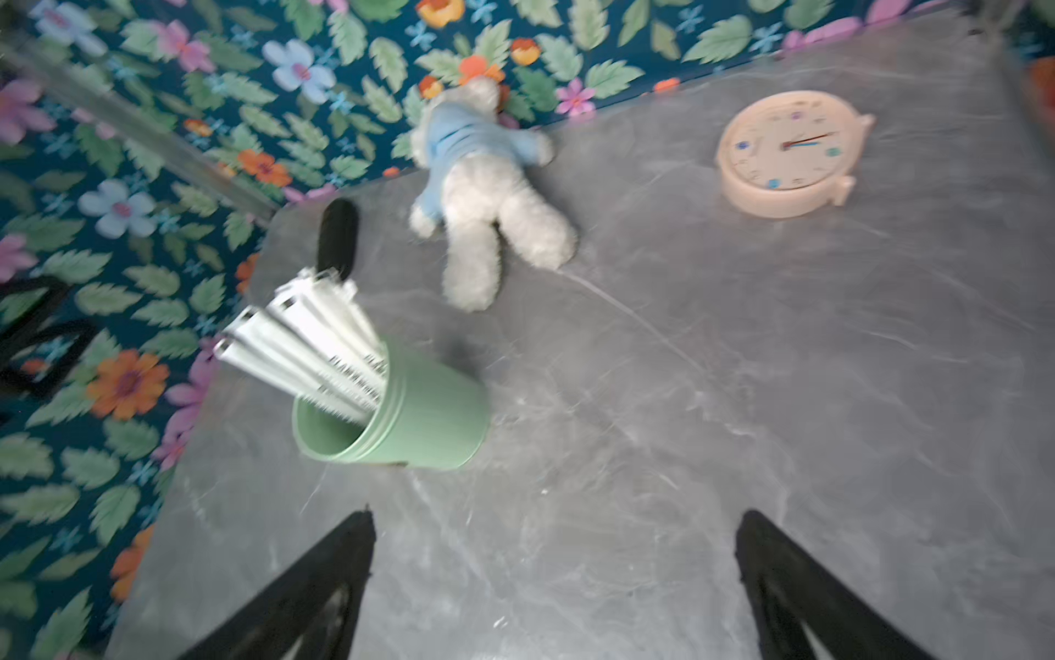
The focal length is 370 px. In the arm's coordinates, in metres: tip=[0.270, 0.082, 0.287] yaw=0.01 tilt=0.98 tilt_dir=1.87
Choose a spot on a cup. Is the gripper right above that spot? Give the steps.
Cup: at (410, 418)
Going straight down, the gripper lands at: (668, 525)
Gap right in the image ≈ -0.187 m
Gap up in the image ≈ 0.073 m
Image right, in the arm's axes = (cos(yaw), sin(yaw)) = (cos(0.01), sin(0.01)) = (1.000, 0.010)
Image up, in the arm's axes = (-sin(yaw), cos(yaw)) = (-0.010, 1.000)
Move = gap right × image right + gap up × image up = -0.187 × (1.000, 0.010) + 0.073 × (-0.010, 1.000) = (-0.188, 0.071) m
New position = tip + move = (0.270, 0.082) + (-0.188, 0.071) = (0.082, 0.153) m
Length of the move = √((-0.188)² + 0.071²) = 0.201 m
Lined up (within 0.02 m)? 0.201 ≥ 0.02, so no
